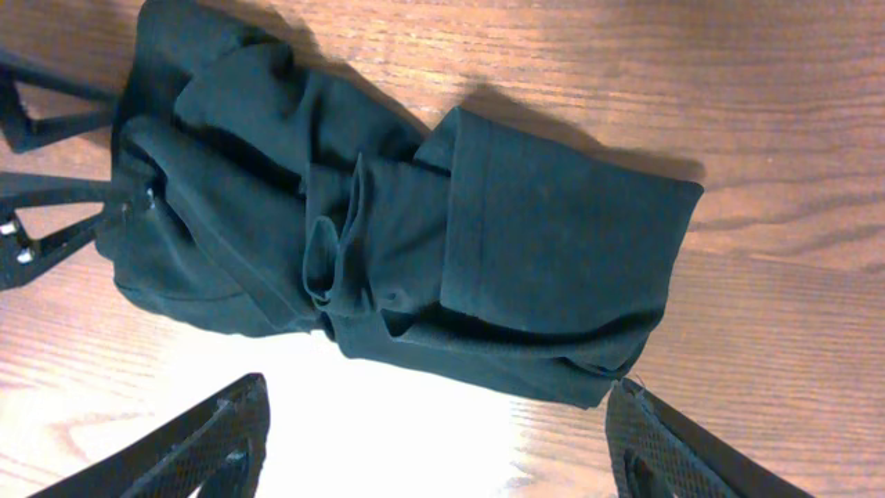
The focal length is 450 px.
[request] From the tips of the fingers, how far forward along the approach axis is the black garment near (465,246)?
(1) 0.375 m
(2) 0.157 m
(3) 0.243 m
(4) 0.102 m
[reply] (2) 0.157 m
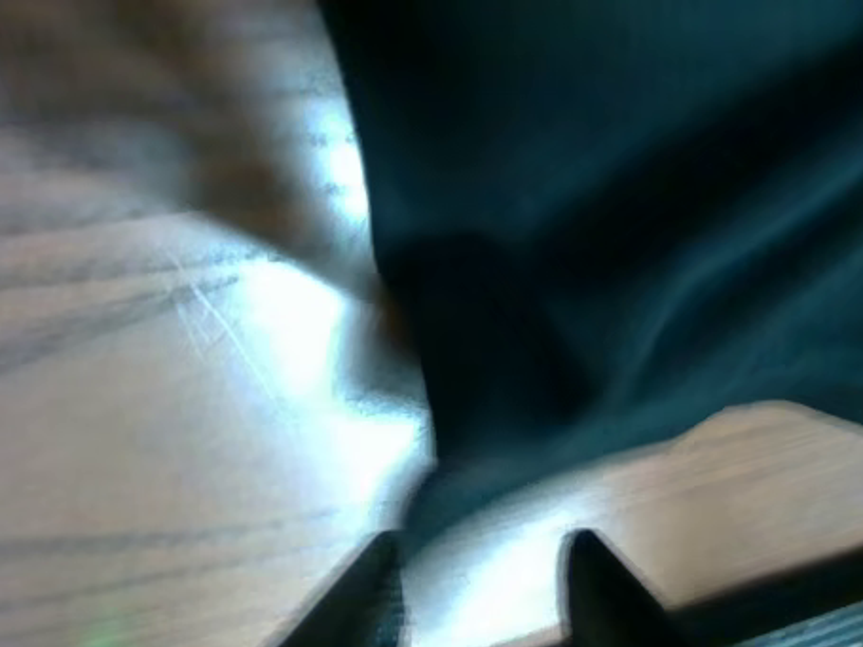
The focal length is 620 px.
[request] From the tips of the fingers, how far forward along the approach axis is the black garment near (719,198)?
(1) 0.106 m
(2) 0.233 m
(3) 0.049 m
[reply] (3) 0.049 m
